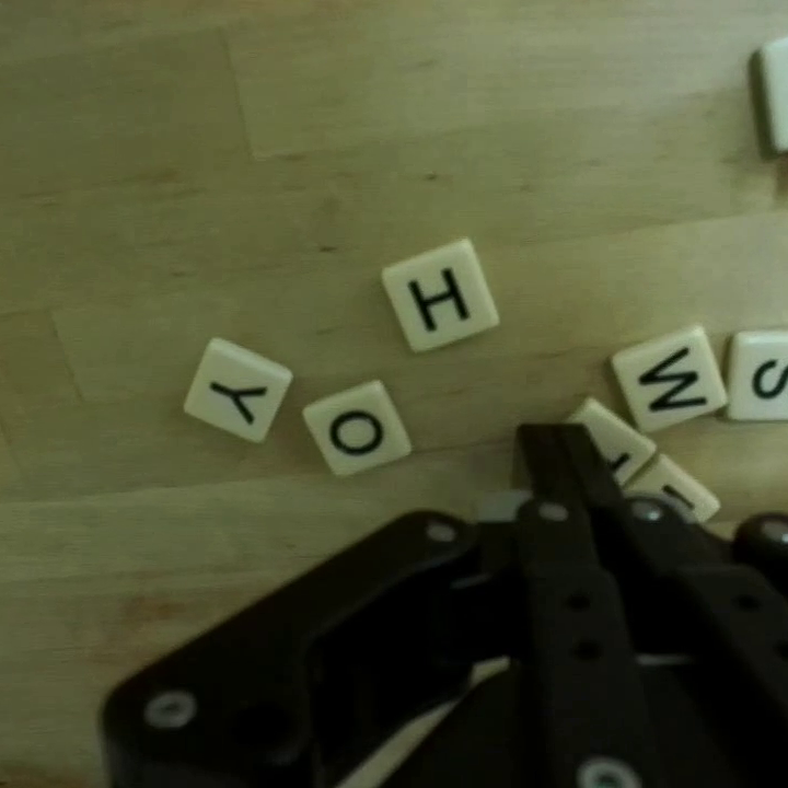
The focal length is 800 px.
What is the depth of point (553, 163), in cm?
14.9
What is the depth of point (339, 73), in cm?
14.5
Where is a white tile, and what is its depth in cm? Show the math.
Location: (438, 291)
Edge pixels: (396, 313), (485, 280)
Size in the image = √((485 − 396)² + (313 − 280)²) = 95 px
Actual size ≈ 1.9 cm
Distance = focal length × actual size / size in the image = 800 × 1.9 / 95 = 16.0 cm
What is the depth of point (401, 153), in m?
0.15
